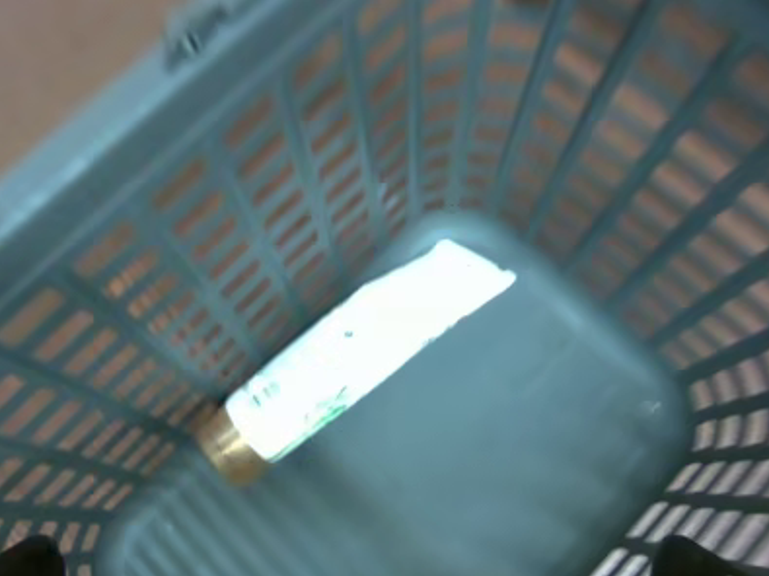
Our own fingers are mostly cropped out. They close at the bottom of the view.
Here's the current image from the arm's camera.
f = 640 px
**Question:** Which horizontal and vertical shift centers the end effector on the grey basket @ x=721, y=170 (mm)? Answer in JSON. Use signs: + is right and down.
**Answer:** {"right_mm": 163, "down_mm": -22}

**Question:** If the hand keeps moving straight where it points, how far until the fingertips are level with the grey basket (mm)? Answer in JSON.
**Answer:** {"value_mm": 206}

